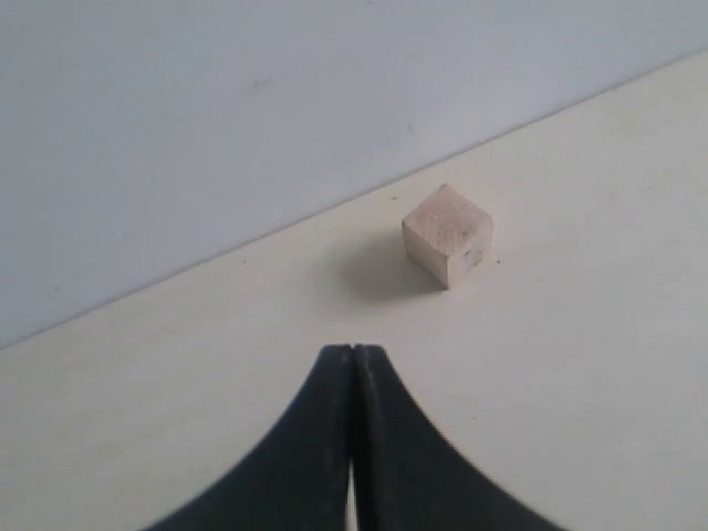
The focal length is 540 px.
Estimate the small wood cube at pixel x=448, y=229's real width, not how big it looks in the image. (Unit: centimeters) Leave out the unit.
5.2
